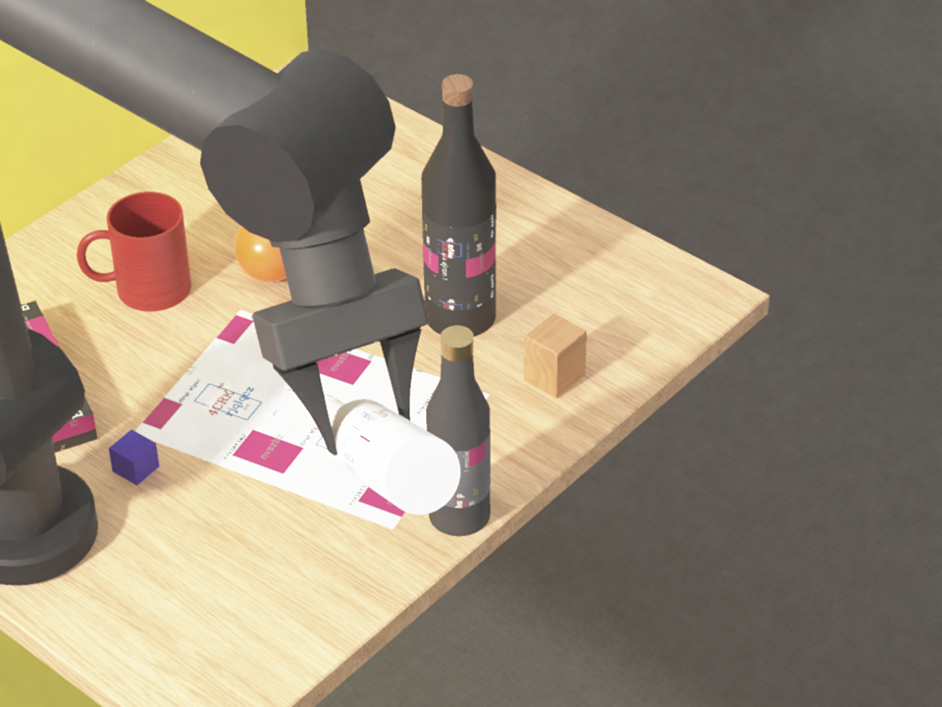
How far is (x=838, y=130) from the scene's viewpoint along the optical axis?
410.3 cm

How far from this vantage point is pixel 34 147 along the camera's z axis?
8.132 feet

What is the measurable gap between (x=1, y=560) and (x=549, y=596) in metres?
1.305

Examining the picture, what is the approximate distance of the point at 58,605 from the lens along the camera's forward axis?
83.14 inches

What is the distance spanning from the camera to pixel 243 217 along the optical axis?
1725 mm

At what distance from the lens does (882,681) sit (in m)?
3.159

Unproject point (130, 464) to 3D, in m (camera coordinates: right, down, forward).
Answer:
(-0.333, 0.109, 2.211)

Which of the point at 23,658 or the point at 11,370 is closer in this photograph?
the point at 11,370

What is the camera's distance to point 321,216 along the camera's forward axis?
1699 mm

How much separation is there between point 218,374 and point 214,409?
53 mm

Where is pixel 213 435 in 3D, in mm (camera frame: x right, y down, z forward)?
(-259, 82, 2277)

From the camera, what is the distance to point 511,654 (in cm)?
320.0

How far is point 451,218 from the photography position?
227.4cm

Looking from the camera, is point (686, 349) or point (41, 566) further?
point (686, 349)

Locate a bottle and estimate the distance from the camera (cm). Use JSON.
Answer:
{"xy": [464, 432], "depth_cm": 208.0}

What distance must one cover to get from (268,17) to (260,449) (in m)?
0.655

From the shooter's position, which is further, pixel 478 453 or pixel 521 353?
pixel 521 353

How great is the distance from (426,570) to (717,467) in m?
1.394
